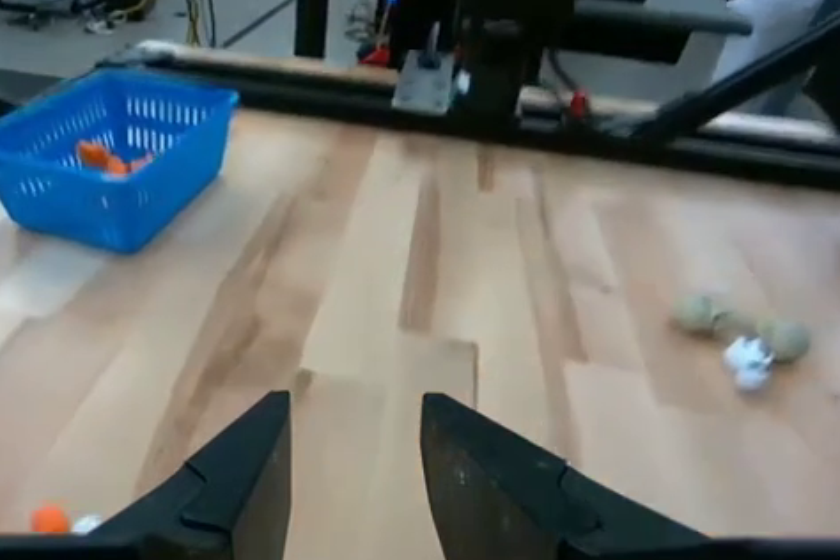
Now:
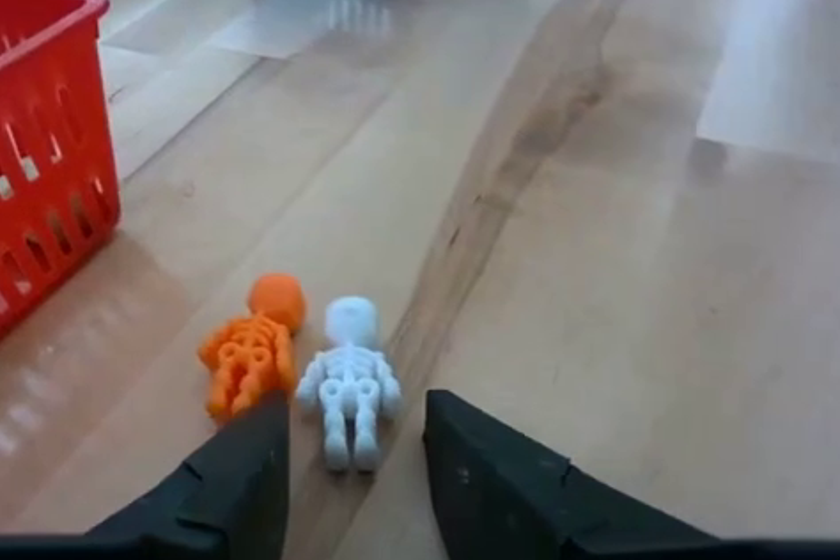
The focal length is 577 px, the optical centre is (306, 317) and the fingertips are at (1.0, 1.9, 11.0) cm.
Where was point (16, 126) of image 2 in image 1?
out of view
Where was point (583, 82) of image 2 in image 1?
[243, 330]
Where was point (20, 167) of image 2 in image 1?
out of view
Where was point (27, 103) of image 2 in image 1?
out of view
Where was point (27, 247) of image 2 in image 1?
out of view
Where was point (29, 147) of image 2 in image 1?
out of view
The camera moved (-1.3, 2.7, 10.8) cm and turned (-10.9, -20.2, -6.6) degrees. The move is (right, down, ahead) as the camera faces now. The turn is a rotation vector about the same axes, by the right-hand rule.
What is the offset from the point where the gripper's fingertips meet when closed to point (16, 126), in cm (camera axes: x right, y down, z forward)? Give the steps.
Same point in image 1: out of view, so can't triangulate
Depth by eye ≈ 11.4 cm
Right of the camera = (x - centre x) × depth / focal length = (16 - 306) × 11.4 / 577 = -5.7 cm
Down from the camera = (y - centre y) × depth / focal length = (126 - 317) × 11.4 / 577 = -3.8 cm
Offset = (right, down, depth) - fingertips = (-5.7, -3.8, 11.4) - (1.0, 1.9, 11.0) = (-6.7, -5.7, 0.4) cm
Would the fingertips close on that exact spot? no
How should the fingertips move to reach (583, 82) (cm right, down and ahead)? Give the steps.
Same point in image 1: (243, 330)
Lens distortion: small
Without the rotation = (243, 330) rotated by (10.9, 20.2, 6.6) degrees = (456, 222)
Shift in y = 222 - 82 = 140 px
Pixels from centre = 222 - 317 = -95 px
Depth = (focal length × move down - pixels from centre × move ahead) / shift = (577 × 2.7 - (-95) × 10.8) / 140 = (1557.9 - (-1026)) / 140 = 2583.9 / 140 = 18.5 cm
Right of the camera = (x - centre x) × depth / focal length = (583 - 306) × 18.5 / 577 = 8.9 cm
Down from the camera = (y - centre y) × depth / focal length = (82 - 317) × 18.5 / 577 = -7.5 cm
Offset = (right, down, depth) - fingertips = (8.9, -7.5, 18.5) - (1.0, 1.9, 11.0) = (7.9, -9.4, 7.5) cm
Would the fingertips close on that exact spot? no
